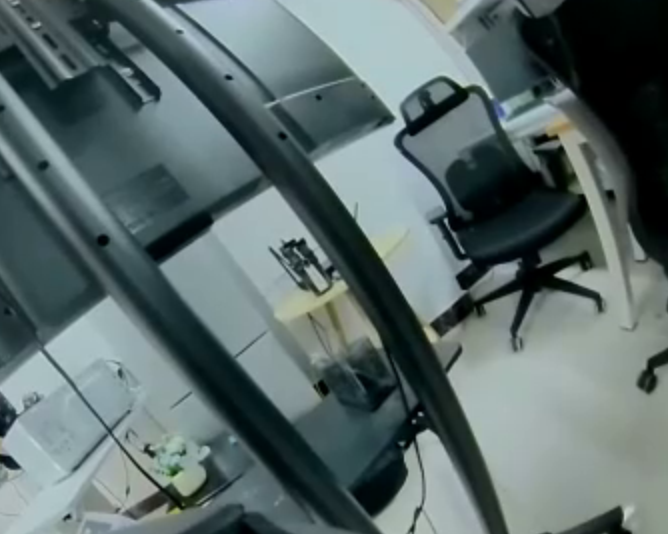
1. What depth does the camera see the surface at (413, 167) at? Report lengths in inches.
approximately 68.5 in
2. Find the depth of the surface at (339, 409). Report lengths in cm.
approximately 51.7 cm
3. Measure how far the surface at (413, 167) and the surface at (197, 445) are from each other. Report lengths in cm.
approximately 173.7 cm
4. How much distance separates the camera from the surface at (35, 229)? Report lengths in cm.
approximately 23.9 cm
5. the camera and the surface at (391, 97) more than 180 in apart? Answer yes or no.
no
